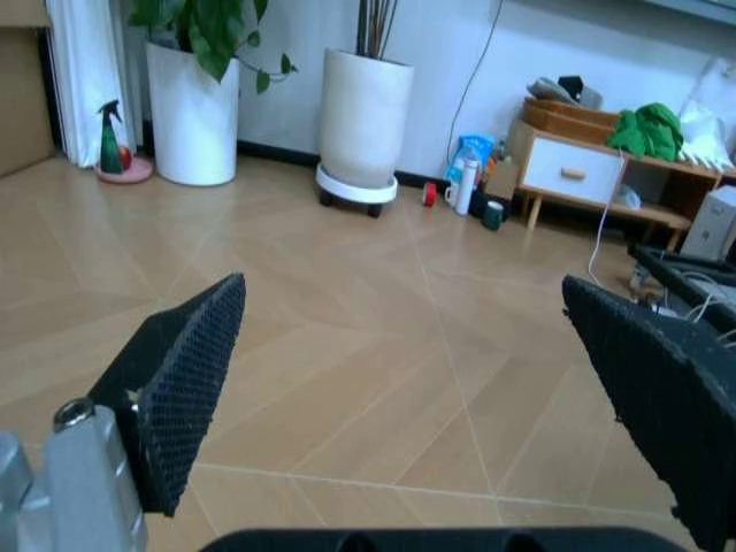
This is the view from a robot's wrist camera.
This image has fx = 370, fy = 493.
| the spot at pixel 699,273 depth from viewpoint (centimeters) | 149 |
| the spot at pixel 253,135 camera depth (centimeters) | 207 |
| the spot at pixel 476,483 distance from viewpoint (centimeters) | 76 |
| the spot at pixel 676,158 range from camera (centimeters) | 188 |
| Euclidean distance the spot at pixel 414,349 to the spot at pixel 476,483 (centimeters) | 35 |
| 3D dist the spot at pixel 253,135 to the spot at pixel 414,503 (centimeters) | 180 |
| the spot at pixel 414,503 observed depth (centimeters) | 70 |
